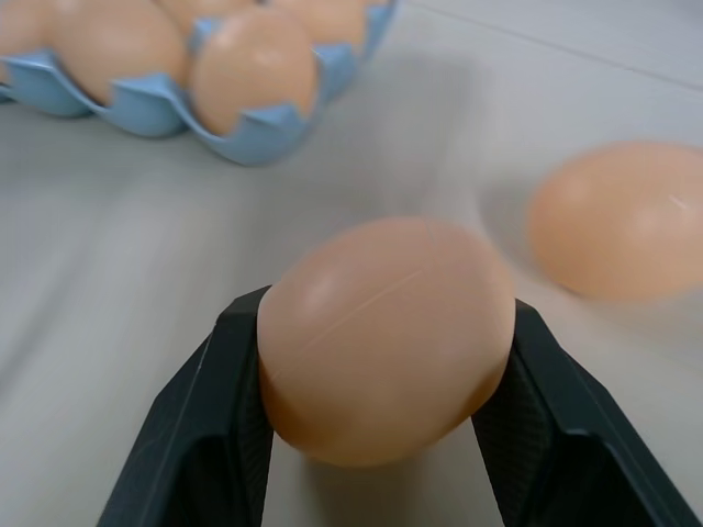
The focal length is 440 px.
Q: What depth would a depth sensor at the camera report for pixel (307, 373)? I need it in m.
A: 0.065 m
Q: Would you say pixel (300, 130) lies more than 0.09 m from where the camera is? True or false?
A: true
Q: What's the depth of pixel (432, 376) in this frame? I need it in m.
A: 0.064 m
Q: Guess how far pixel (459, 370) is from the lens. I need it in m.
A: 0.065 m
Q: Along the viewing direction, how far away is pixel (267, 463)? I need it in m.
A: 0.076 m
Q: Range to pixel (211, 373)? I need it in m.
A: 0.063 m
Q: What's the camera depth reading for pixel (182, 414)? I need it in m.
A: 0.059 m
